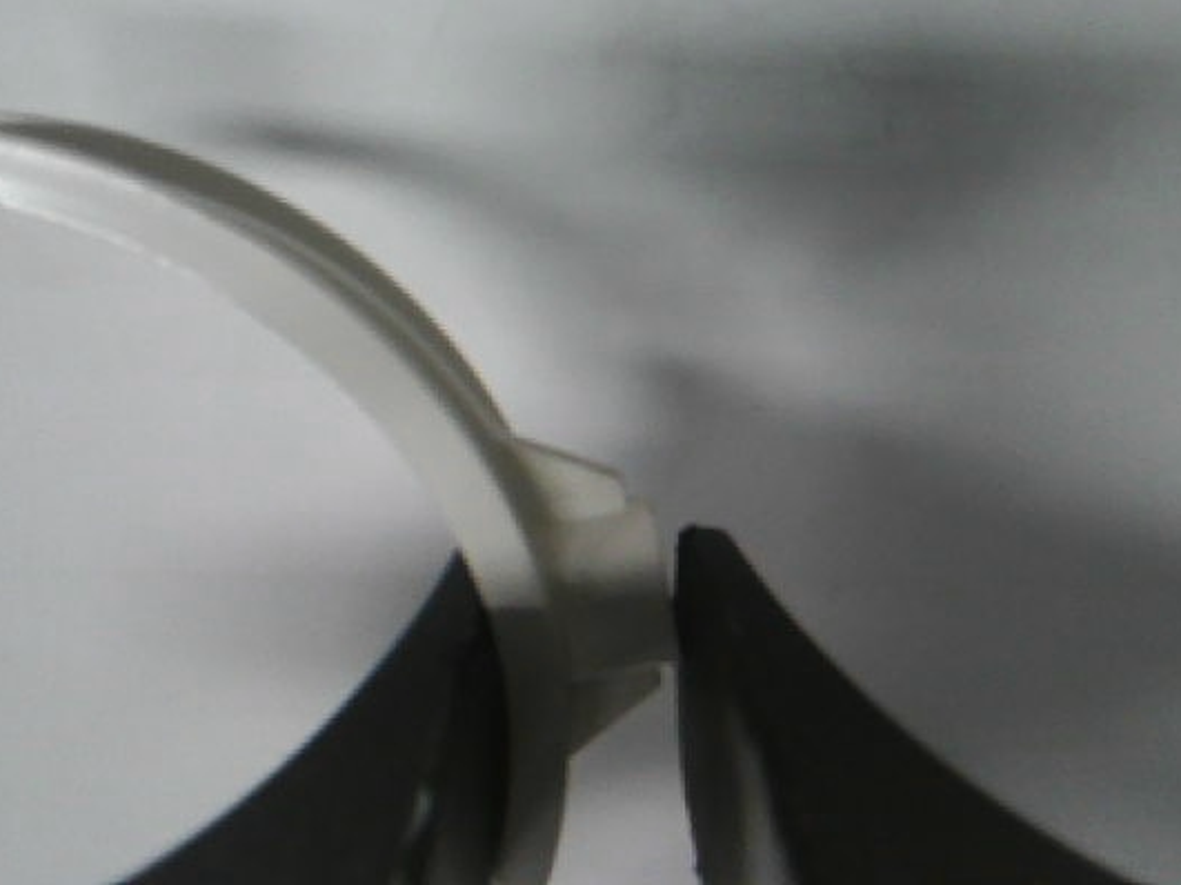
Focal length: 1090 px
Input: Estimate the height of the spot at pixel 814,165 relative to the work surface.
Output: 0.000 m
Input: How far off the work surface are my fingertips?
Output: 0.051 m
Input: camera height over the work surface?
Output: 0.162 m
